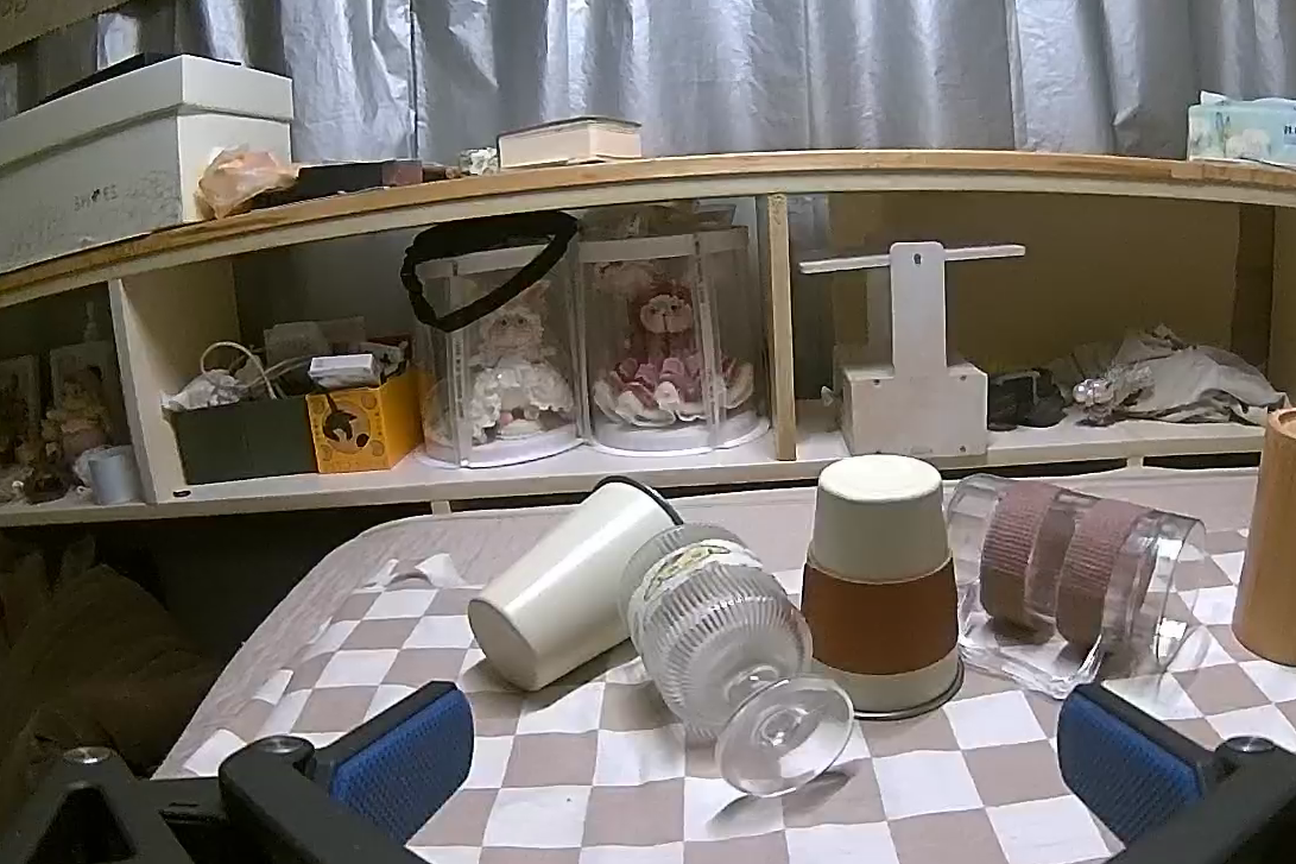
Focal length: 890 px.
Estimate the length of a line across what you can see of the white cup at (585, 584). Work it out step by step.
Actual size ≈ 12.1 cm
Endpoints: (493, 668), (669, 509)
Apparent size = sqrt((669 - 493)^2 + (668 - 509)^2) = 237 px
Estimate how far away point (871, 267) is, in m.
0.79
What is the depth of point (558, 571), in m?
0.42
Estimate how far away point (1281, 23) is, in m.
0.97
